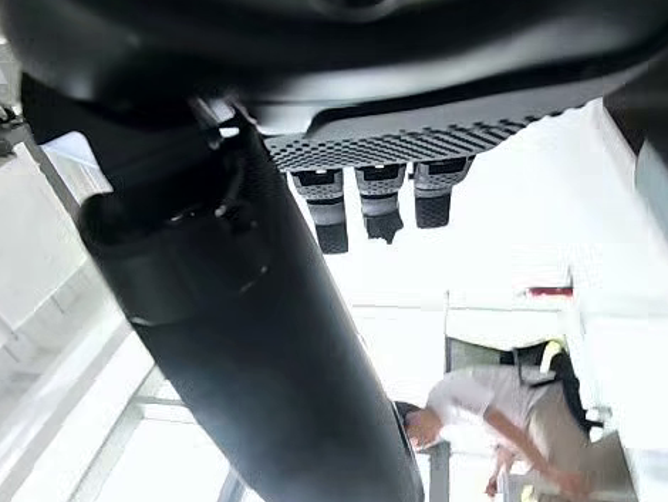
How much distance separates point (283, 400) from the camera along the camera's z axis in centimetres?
6.7

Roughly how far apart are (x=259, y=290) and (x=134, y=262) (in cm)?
1.7

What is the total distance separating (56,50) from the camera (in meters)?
0.05

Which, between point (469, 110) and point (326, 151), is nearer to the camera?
point (469, 110)

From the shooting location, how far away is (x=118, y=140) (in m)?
0.05

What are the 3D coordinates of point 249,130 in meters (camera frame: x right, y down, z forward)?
(-0.012, -0.017, 0.061)

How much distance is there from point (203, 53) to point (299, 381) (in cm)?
4.7

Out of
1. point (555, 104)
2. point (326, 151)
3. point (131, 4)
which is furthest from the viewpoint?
point (326, 151)

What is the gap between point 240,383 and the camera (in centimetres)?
6.5

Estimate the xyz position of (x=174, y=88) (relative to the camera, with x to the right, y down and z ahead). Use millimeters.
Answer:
(-19, -19, 51)

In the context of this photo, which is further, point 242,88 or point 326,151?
point 326,151

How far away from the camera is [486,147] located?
84mm

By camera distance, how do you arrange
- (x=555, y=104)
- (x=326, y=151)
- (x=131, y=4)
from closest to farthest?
(x=131, y=4), (x=555, y=104), (x=326, y=151)

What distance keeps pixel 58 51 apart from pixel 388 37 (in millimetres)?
35

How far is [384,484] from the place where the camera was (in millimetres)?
80

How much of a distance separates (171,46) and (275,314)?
0.04 m

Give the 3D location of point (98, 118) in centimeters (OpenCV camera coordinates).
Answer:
(-2.9, -1.6, 5.3)

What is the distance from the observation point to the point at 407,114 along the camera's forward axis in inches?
2.43

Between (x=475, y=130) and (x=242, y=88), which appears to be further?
(x=475, y=130)

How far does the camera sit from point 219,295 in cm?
6.0

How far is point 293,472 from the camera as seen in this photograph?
7.2 cm

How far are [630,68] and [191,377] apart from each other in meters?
0.07
